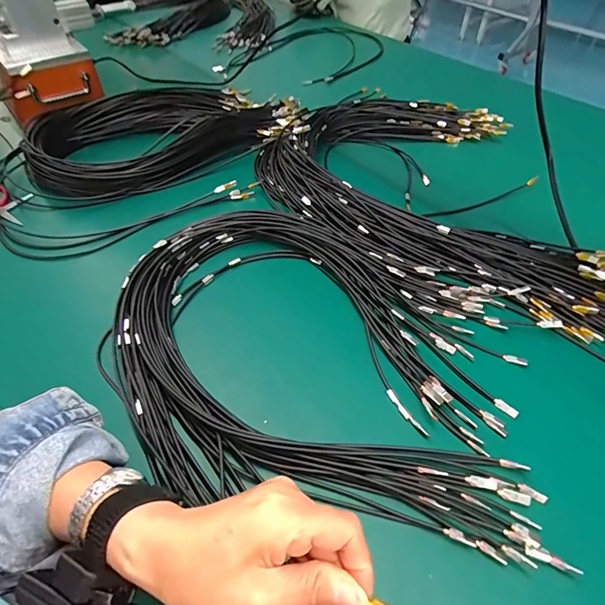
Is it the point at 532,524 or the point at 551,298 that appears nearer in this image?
the point at 532,524

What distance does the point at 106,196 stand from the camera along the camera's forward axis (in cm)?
64.0

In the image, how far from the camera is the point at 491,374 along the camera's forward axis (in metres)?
0.428

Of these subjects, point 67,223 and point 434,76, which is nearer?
point 67,223

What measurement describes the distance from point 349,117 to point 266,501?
2.488 feet

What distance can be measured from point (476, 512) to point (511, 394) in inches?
5.24

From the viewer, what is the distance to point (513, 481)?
34.9 cm

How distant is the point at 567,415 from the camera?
39.7 centimetres

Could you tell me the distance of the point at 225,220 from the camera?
0.568m

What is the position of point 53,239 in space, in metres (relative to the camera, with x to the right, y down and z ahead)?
(-0.359, -0.092, 0.571)

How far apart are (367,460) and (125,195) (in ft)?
1.840

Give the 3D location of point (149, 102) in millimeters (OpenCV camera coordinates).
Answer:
(-305, -399, 789)

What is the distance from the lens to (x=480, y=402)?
401 mm

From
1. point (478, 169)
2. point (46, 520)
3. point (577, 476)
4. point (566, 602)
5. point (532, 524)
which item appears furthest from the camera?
point (478, 169)

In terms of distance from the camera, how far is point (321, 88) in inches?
39.68

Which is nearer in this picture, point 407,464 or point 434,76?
point 407,464

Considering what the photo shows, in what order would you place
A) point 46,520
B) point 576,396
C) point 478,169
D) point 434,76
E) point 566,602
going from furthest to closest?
1. point 434,76
2. point 478,169
3. point 576,396
4. point 566,602
5. point 46,520

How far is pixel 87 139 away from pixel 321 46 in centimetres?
73.4

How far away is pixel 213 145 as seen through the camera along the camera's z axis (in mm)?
716

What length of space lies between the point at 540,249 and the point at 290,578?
51.4 centimetres

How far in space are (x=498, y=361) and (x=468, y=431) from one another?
0.334 ft

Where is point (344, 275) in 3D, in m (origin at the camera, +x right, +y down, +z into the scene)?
(0.055, -0.035, 0.517)

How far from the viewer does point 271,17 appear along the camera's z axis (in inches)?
52.27
